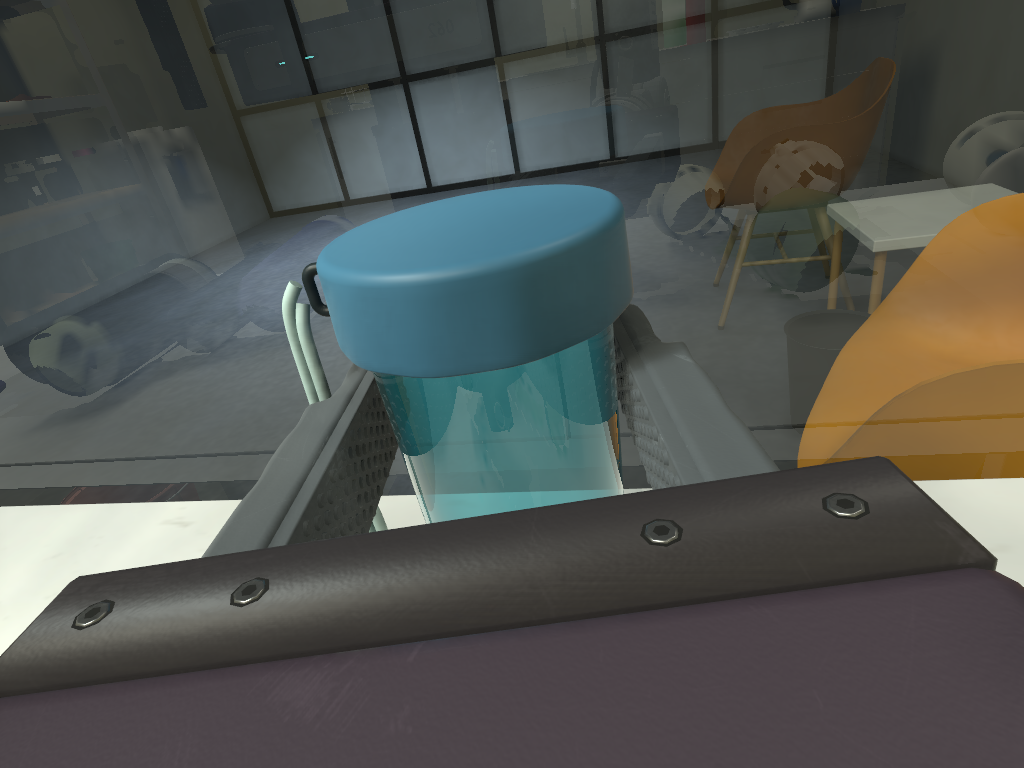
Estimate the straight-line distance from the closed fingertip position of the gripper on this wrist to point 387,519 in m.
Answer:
0.17

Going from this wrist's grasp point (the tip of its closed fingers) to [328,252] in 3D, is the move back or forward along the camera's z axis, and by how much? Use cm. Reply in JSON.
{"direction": "back", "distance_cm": 4.5}

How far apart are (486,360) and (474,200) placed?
0.07 m

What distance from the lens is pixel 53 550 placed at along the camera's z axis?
34.5 centimetres

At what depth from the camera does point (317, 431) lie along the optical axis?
5.24 inches

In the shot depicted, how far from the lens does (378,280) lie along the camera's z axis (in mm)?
118

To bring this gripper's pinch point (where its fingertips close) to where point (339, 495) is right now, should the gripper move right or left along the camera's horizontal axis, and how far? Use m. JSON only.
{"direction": "left", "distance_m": 0.033}

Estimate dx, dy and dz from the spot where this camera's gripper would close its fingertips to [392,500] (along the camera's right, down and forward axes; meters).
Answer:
(-0.065, 0.074, 0.145)

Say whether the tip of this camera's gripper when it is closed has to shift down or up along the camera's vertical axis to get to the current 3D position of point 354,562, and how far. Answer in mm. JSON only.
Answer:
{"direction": "down", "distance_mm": 30}

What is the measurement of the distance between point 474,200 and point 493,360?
6.6 cm

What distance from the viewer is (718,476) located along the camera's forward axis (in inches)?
3.59

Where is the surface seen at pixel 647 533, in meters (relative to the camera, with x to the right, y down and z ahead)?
(0.016, 0.017, 0.067)

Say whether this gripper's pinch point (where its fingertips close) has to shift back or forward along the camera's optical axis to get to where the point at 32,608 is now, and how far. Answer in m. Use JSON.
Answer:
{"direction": "forward", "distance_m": 0.118}

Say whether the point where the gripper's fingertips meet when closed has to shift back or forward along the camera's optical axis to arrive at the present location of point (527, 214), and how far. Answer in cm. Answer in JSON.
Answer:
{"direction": "back", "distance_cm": 4.5}

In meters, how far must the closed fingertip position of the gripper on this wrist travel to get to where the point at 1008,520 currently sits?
0.23

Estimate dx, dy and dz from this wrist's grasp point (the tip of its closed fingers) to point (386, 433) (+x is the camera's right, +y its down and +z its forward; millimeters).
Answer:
(-32, 21, -26)

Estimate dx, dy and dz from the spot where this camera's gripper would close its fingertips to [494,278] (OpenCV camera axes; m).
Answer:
(0.000, -0.013, -0.072)

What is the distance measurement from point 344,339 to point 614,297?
63 millimetres

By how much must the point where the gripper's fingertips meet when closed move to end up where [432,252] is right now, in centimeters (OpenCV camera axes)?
(-1.4, -2.1, -6.1)

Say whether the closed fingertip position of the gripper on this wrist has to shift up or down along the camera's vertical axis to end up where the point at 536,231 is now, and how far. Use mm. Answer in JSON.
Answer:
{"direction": "up", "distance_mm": 25}
